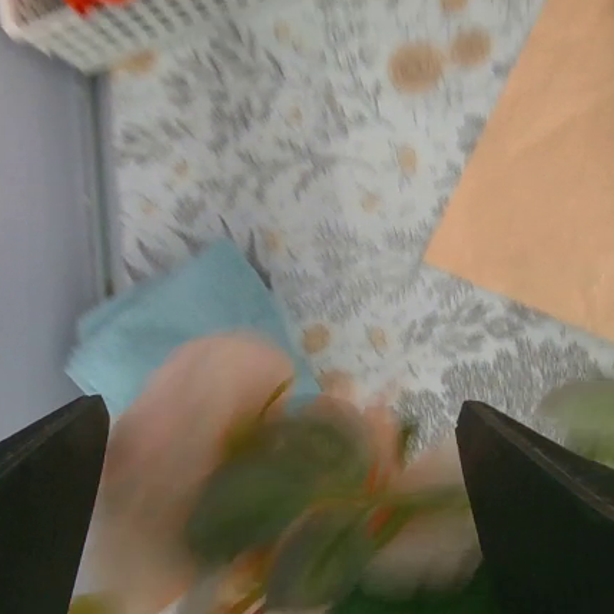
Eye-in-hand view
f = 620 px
Does a forward translation of 300 millimeters leave the gripper's fingertips short of the point level with the white perforated basket near (128, 30)? Answer yes or no.
yes
left or right: which way must the white perforated basket near (128, 30) shift to be centred horizontally in the frame?
right
